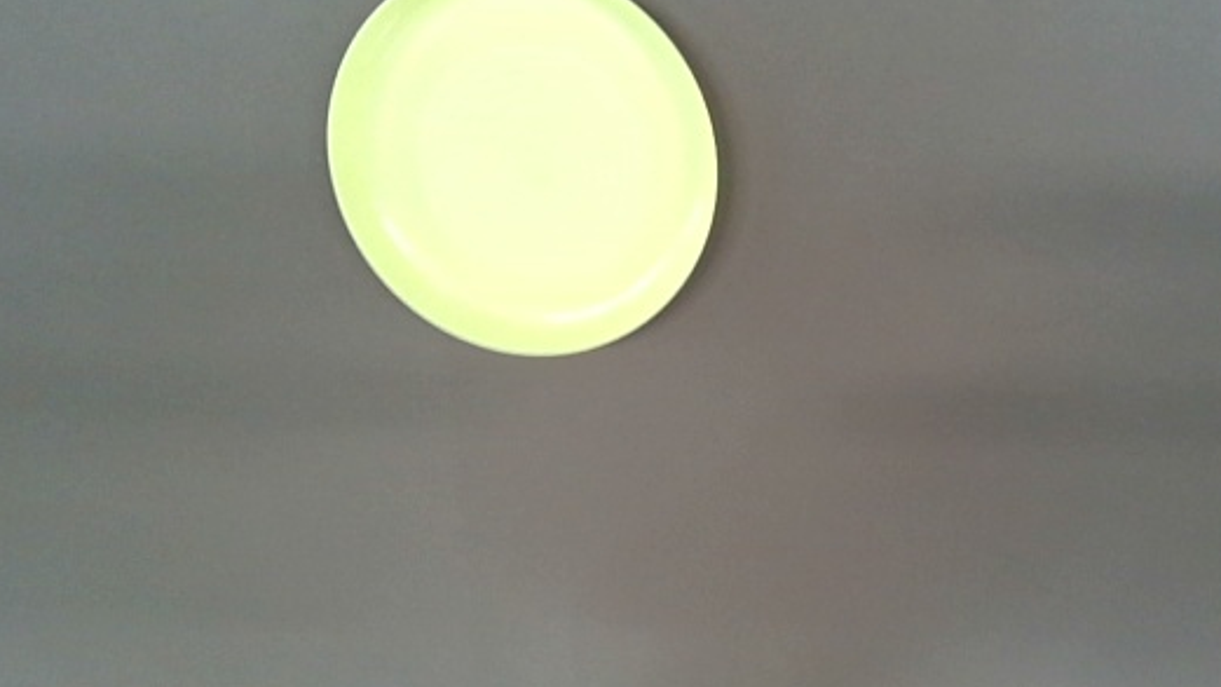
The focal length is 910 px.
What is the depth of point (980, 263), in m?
0.467
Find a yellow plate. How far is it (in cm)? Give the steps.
Position in the image: (521, 141)
Endpoints: (329, 155), (715, 155)
Apparent size = 715 - 329 = 386 px
Physical size ≈ 18.4 cm
Depth = focal length * physical size / apparent size = 910 * 18.4 / 386 = 43.4 cm
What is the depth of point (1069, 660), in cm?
58.3
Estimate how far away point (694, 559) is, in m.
0.549
